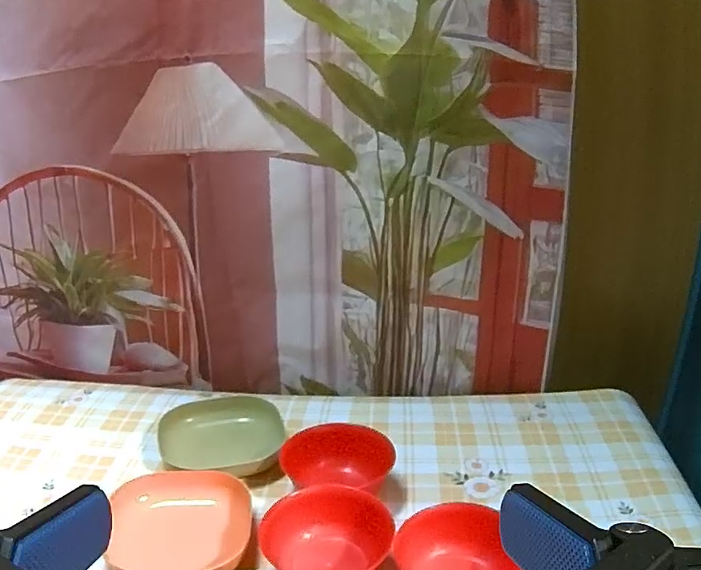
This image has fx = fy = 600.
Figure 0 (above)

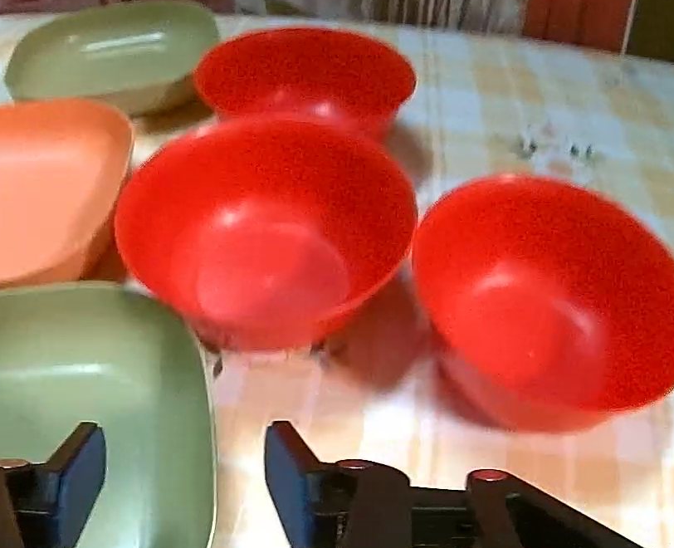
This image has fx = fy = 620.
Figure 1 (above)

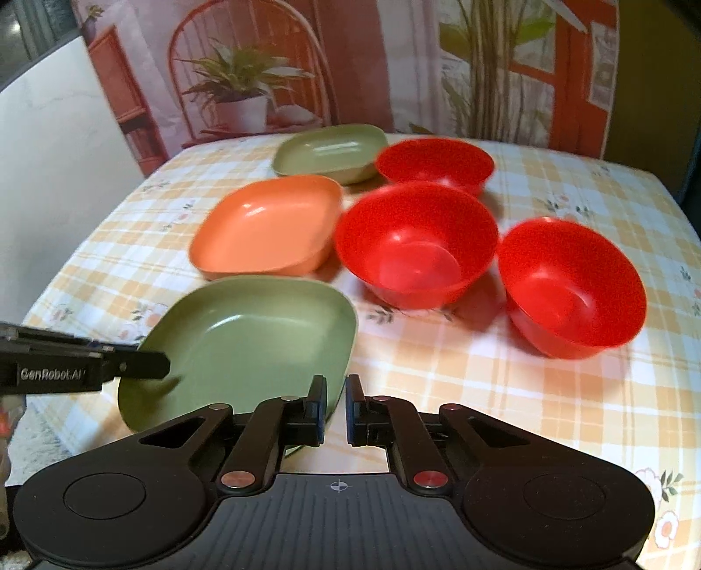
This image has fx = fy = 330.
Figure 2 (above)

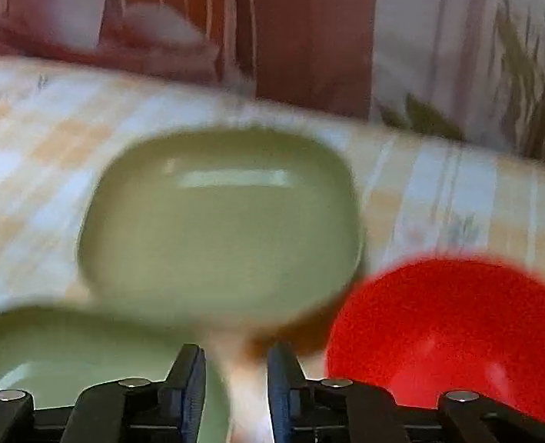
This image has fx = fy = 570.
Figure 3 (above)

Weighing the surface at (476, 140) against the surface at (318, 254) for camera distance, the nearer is the surface at (318, 254).
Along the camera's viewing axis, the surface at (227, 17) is 500 millimeters out.
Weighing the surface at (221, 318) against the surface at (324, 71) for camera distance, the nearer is the surface at (221, 318).
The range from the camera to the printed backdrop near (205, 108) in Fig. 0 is 770 millimeters.
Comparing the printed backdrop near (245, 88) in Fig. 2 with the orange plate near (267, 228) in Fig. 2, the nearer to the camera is the orange plate.
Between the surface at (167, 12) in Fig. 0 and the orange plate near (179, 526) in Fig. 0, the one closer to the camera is the orange plate near (179, 526) in Fig. 0.
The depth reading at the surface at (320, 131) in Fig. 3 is 416 millimeters.
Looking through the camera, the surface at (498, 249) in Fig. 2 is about 199 millimeters away.
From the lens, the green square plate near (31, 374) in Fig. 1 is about 229 millimeters away.
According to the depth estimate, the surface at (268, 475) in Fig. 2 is 59 millimeters from the camera.
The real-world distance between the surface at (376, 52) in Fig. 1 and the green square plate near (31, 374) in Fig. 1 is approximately 258 millimeters.
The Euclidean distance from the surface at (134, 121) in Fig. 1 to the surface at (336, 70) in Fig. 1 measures 132 millimeters.
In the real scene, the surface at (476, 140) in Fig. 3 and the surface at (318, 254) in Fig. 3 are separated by 242 millimeters, point to point.
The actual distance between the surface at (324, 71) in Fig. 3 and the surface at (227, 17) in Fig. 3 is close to 101 millimeters.
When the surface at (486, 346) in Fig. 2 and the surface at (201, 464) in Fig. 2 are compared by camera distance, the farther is the surface at (486, 346) in Fig. 2.
